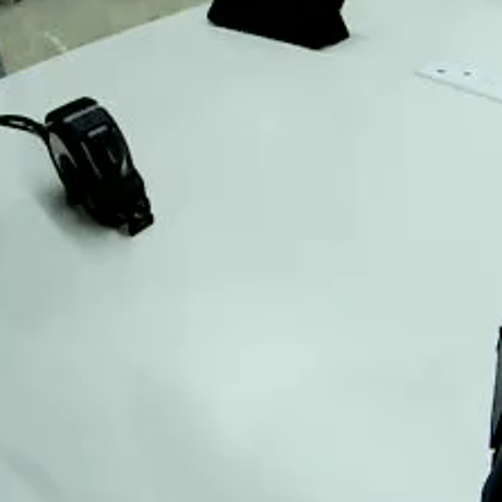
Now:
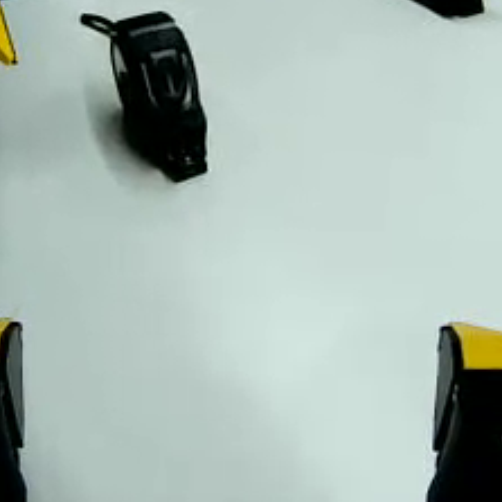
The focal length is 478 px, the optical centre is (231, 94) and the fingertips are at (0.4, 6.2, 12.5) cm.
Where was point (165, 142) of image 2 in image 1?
[114, 205]
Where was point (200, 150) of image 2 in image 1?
[144, 205]
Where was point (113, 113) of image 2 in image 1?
[56, 192]
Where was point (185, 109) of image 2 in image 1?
[124, 174]
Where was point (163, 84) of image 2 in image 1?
[103, 156]
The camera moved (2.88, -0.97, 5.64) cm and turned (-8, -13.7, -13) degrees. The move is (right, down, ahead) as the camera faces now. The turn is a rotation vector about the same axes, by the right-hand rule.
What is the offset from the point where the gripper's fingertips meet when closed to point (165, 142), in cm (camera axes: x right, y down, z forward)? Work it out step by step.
Same point in image 1: (114, 205)
Lens distortion: too large to triangulate
Depth by eye: about 30.5 cm
Right of the camera = (x - centre x) * depth / focal length = (165 - 231) * 30.5 / 478 = -4.2 cm
Down from the camera = (y - centre y) * depth / focal length = (142 - 94) * 30.5 / 478 = 3.1 cm
From the fingertips = (right, down, depth) - fingertips = (-4.2, 3.1, 30.5) - (0.4, 6.2, 12.5) = (-4.6, -3.1, 18.0) cm
Is that point where the fingertips would close? no
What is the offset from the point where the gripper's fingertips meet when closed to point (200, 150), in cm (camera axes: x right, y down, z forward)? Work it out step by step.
Same point in image 1: (144, 205)
Lens distortion: too large to triangulate
Depth by eye: about 31.4 cm
Right of the camera = (x - centre x) * depth / focal length = (200 - 231) * 31.4 / 478 = -2.0 cm
Down from the camera = (y - centre y) * depth / focal length = (150 - 94) * 31.4 / 478 = 3.7 cm
From the fingertips = (right, down, depth) - fingertips = (-2.0, 3.7, 31.4) - (0.4, 6.2, 12.5) = (-2.4, -2.5, 18.9) cm
Is that point where the fingertips would close? no
